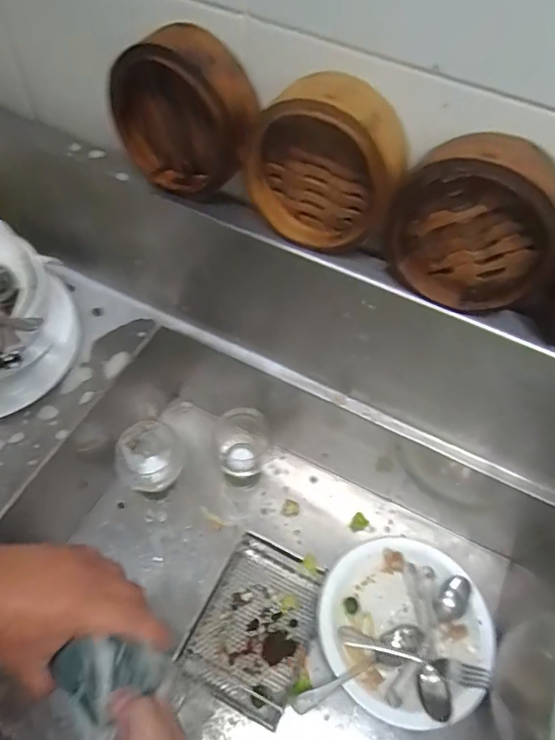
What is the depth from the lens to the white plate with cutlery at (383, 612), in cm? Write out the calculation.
Edge pixels: (406, 537), (406, 729)
Actual size across the view: about 26.3 cm
Size in the image = 729 - 537 = 192 px
Focal length: about 510 px
Depth = focal length * actual size / size in the image = 510 * 26.3 / 192 = 69.9 cm
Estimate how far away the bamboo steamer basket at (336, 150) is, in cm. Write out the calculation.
Edge pixels: (326, 70), (326, 252)
Actual size across the view: about 17.0 cm
Size in the image = 252 - 70 = 182 px
Depth = focal length * actual size / size in the image = 510 * 17.0 / 182 = 47.6 cm
